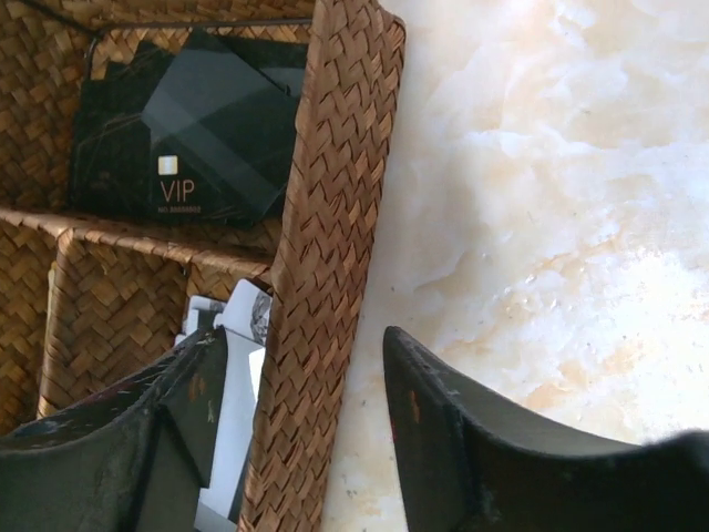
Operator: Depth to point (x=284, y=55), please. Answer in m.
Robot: 0.217 m.
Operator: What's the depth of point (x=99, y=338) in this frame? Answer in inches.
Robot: 7.5 in.
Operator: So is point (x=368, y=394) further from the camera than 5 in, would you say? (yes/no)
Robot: Yes.
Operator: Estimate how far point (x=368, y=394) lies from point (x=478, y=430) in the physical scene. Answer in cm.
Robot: 14.4 cm.
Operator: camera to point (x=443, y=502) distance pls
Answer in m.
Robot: 0.085 m.
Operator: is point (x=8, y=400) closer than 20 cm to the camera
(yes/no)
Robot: No.
